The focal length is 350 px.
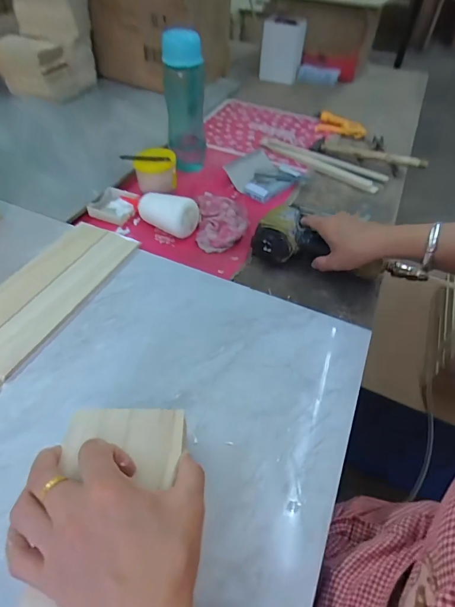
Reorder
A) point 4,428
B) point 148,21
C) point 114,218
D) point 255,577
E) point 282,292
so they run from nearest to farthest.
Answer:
1. point 255,577
2. point 4,428
3. point 282,292
4. point 114,218
5. point 148,21

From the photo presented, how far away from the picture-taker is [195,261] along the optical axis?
22.50 inches

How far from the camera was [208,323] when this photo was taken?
0.470 m

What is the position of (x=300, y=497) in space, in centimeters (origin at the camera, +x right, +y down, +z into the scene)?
(6.9, 18.5, 33.7)

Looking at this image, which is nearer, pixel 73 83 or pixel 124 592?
pixel 124 592

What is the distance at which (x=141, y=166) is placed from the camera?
65.7 centimetres

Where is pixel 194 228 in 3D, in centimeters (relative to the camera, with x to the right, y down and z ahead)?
(-5.7, -12.9, 61.1)

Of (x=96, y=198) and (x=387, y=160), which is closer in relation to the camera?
(x=96, y=198)

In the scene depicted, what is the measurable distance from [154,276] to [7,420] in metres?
0.250

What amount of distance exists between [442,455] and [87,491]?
32.76 inches

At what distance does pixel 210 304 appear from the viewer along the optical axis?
491 millimetres

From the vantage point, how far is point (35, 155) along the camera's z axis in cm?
72.3

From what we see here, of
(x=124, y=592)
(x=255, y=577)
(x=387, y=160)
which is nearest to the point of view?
(x=124, y=592)

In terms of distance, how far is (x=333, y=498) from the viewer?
1.110 ft

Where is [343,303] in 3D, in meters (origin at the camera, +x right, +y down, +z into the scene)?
(0.168, 0.000, 0.514)

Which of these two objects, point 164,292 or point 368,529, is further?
point 164,292

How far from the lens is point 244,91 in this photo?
3.590 feet

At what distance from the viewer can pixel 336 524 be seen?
387 mm

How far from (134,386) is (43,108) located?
2.462 ft

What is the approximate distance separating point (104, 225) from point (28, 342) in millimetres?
272

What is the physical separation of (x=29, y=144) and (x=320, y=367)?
73.4 centimetres

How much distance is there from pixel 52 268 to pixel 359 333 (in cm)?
43.8

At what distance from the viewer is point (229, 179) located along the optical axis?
0.713 m
